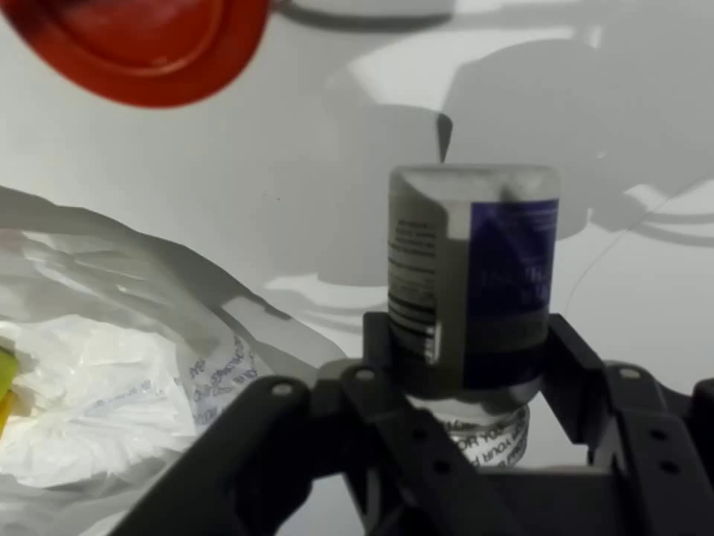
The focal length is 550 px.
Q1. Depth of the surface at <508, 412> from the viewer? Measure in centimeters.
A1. 14.0 cm

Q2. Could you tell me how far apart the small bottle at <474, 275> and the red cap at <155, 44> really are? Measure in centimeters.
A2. 14.8 cm

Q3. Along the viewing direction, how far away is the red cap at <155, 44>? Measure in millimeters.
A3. 199 mm

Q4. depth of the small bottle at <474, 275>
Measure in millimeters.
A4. 128 mm

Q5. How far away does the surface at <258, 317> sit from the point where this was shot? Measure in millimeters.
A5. 299 mm

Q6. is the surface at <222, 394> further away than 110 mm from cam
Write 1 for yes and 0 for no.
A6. 1

